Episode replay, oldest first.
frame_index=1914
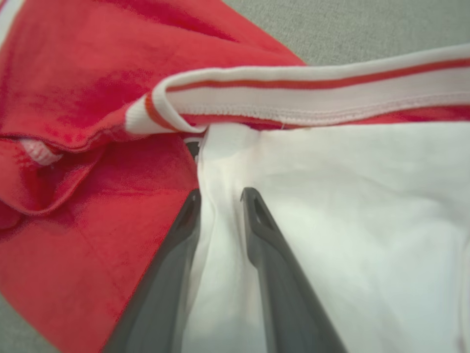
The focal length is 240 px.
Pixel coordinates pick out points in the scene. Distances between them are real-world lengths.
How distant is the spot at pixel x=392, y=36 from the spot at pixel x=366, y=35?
18 mm
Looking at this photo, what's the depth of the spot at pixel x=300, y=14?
168 mm
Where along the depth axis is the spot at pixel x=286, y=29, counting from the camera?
159 mm
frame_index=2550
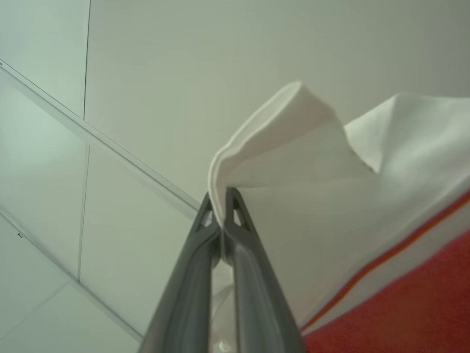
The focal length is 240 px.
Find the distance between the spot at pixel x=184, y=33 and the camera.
404 mm
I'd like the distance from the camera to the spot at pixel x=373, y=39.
323 mm
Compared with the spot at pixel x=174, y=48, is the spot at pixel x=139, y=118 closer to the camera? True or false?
false
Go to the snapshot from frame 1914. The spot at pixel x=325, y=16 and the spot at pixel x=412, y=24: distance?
59 mm
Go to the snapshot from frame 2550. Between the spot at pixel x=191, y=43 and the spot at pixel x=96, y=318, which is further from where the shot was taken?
the spot at pixel x=96, y=318
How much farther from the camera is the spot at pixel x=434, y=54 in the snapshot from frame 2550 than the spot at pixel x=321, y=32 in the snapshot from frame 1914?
150 mm
